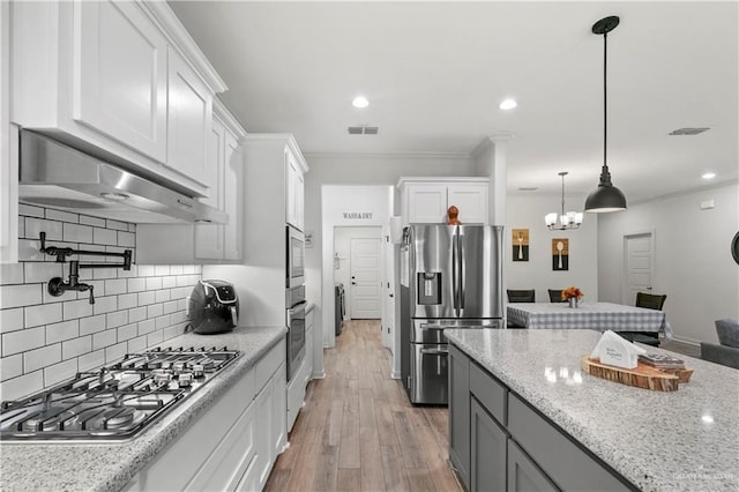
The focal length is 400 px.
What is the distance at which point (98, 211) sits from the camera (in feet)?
5.34

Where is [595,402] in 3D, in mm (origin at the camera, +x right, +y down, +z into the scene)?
(719, 499, 1270)

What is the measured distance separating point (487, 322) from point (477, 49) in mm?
2399

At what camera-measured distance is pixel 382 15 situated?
2045 millimetres

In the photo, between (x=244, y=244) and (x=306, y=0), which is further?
(x=244, y=244)

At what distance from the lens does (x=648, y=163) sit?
5.10 meters

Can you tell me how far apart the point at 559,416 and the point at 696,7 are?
2159mm

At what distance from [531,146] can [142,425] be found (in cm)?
444

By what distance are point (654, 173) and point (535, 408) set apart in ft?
18.8

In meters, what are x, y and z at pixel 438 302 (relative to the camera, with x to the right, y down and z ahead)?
(0.65, 0.53, 3.77)

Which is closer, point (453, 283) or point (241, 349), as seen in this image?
point (241, 349)

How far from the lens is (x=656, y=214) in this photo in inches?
297

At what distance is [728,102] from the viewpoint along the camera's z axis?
3.19m

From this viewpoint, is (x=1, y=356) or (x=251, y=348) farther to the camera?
(x=251, y=348)

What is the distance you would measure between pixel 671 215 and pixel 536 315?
4.60 metres

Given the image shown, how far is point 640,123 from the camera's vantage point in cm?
366

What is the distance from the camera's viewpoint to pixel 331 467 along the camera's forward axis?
2.67 metres

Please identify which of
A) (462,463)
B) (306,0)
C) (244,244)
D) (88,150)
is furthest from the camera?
(244,244)

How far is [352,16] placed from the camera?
6.76 ft

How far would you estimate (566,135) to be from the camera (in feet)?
13.4

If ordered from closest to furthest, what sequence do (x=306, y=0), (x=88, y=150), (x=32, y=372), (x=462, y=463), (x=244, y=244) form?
1. (x=88, y=150)
2. (x=32, y=372)
3. (x=306, y=0)
4. (x=462, y=463)
5. (x=244, y=244)

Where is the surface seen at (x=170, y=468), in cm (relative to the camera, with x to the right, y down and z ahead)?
(-60, 67, 120)

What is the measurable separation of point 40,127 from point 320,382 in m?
3.94
